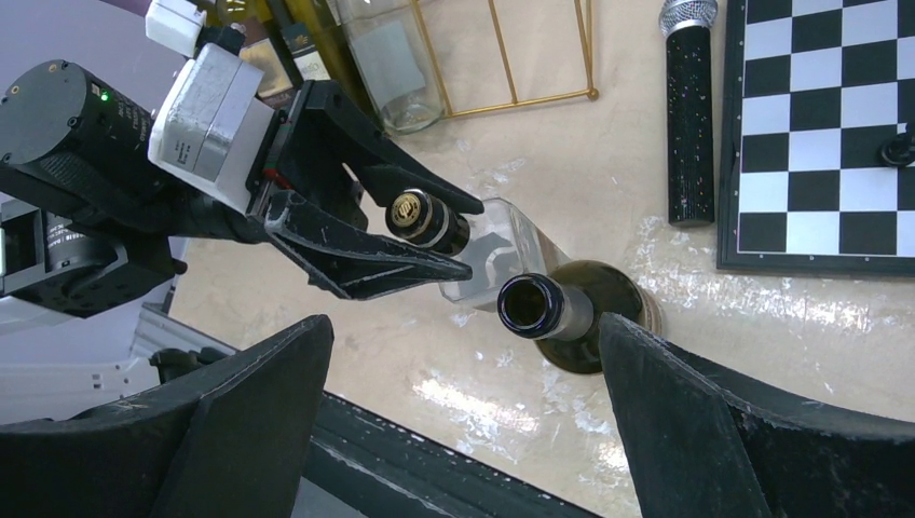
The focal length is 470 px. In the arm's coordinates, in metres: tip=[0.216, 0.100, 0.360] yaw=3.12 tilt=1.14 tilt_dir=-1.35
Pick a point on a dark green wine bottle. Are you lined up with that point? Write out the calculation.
Dark green wine bottle: at (554, 307)
Spot straight below the gripper: (584, 370)
Offset right in the picture ~ 0.014 m (as if seen from straight overhead; perspective puts the point's pixel left of the landing spot)
Offset up in the picture ~ 0.022 m
Picture right, in the arm's axes = (cos(yaw), sin(yaw)) = (cos(3.12), sin(3.12)) = (-1.000, 0.022)
Picture up, in the arm's axes = (-sin(yaw), cos(yaw)) = (-0.022, -1.000)
Move = offset right * picture right + offset up * picture up = 0.014 * (-1.000, 0.022) + 0.022 * (-0.022, -1.000) = (-0.014, -0.022) m
Goal = tip + move = (0.216, 0.100) + (-0.014, -0.022) = (0.202, 0.078) m
Distance to move = sqrt((-0.014)**2 + (-0.022)**2) = 0.026 m
Lined up (within 0.02 m)? 0.026 >= 0.02, so no
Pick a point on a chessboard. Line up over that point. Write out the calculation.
Chessboard: at (818, 205)
Spot straight below the gripper: (584, 370)
Offset right in the picture ~ 0.166 m
Offset up in the picture ~ 0.136 m
Picture right, in the arm's axes = (cos(yaw), sin(yaw)) = (cos(3.12), sin(3.12)) = (-1.000, 0.022)
Picture up, in the arm's axes = (-sin(yaw), cos(yaw)) = (-0.022, -1.000)
Move = offset right * picture right + offset up * picture up = 0.166 * (-1.000, 0.022) + 0.136 * (-0.022, -1.000) = (-0.169, -0.132) m
Goal = tip + move = (0.216, 0.100) + (-0.169, -0.132) = (0.047, -0.032) m
Distance to move = sqrt((-0.169)**2 + (-0.132)**2) = 0.214 m
Already lined up (within 0.02 m)? 0.214 >= 0.02, so no
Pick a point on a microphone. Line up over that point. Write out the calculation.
Microphone: at (684, 150)
Spot straight below the gripper: (584, 370)
Offset right in the picture ~ 0.073 m
Offset up in the picture ~ 0.201 m
Picture right, in the arm's axes = (cos(yaw), sin(yaw)) = (cos(3.12), sin(3.12)) = (-1.000, 0.022)
Picture up, in the arm's axes = (-sin(yaw), cos(yaw)) = (-0.022, -1.000)
Move = offset right * picture right + offset up * picture up = 0.073 * (-1.000, 0.022) + 0.201 * (-0.022, -1.000) = (-0.077, -0.199) m
Goal = tip + move = (0.216, 0.100) + (-0.077, -0.199) = (0.139, -0.099) m
Distance to move = sqrt((-0.077)**2 + (-0.199)**2) = 0.213 m
Already lined up (within 0.02 m)? 0.213 >= 0.02, so no
